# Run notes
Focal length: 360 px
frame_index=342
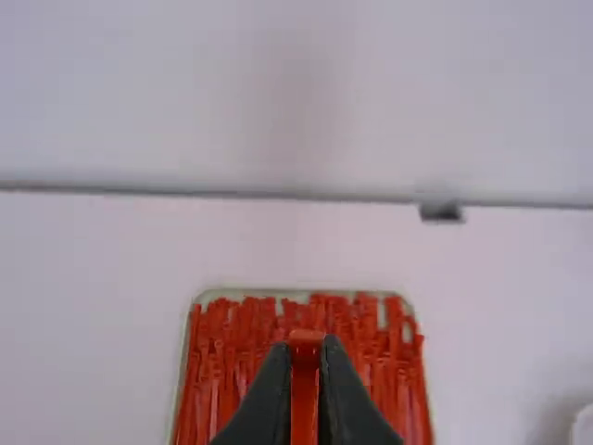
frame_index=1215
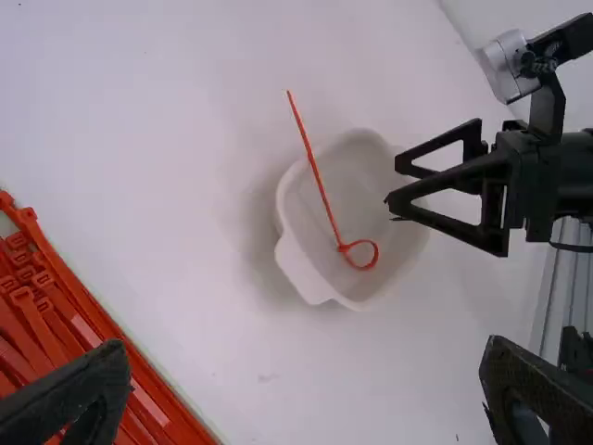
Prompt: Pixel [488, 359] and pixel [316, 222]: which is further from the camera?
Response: Pixel [316, 222]

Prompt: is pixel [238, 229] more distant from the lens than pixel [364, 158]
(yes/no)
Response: No

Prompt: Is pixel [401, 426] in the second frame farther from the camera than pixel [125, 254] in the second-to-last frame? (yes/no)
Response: No

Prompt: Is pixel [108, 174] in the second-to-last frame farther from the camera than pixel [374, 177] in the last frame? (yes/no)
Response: Yes

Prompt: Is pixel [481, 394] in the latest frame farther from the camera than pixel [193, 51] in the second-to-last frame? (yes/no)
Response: Yes

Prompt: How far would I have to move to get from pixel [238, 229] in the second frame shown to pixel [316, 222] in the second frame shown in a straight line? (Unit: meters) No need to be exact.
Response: Around 0.08 m

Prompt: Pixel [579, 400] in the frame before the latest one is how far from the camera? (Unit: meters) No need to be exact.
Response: Around 0.40 m

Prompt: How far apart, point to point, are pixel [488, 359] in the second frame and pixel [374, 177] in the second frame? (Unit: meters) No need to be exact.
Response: Around 0.34 m

